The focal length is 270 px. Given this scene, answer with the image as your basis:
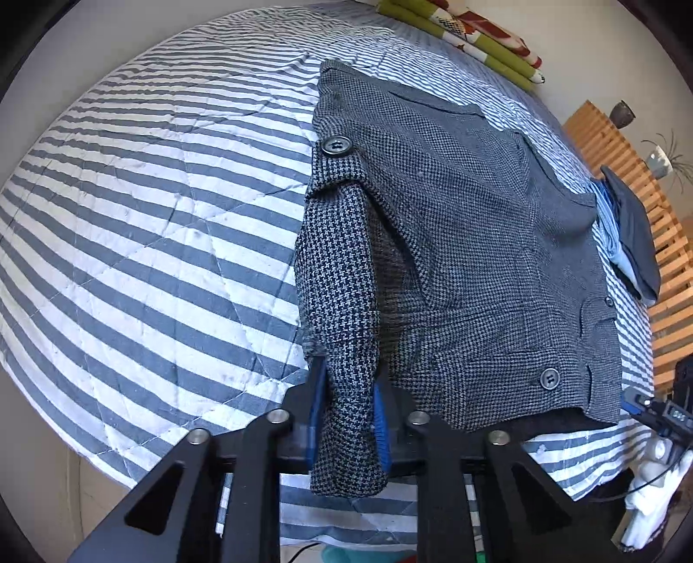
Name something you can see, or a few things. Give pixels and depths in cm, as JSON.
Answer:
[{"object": "grey houndstooth woven pants", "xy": [468, 242], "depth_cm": 18.9}, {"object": "blue-and-white striped quilt", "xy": [151, 216], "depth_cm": 14.8}]

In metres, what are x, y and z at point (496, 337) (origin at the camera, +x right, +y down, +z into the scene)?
(0.100, 0.031, 0.159)

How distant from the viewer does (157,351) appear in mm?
119

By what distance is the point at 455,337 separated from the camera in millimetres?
154

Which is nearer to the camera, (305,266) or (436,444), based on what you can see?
(436,444)

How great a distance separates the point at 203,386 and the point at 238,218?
109 mm

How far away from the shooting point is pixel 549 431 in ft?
0.493

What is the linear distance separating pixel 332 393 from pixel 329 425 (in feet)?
0.045

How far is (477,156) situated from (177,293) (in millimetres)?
299

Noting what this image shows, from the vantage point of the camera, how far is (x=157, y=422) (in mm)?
105

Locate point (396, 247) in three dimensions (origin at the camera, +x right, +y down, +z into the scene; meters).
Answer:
(0.029, -0.027, 0.157)

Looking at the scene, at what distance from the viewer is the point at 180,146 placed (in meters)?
0.178

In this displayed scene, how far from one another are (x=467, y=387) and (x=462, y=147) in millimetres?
235

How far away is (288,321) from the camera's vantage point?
146 mm

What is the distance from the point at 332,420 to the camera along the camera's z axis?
0.099m

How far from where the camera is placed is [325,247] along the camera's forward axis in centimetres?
11.5
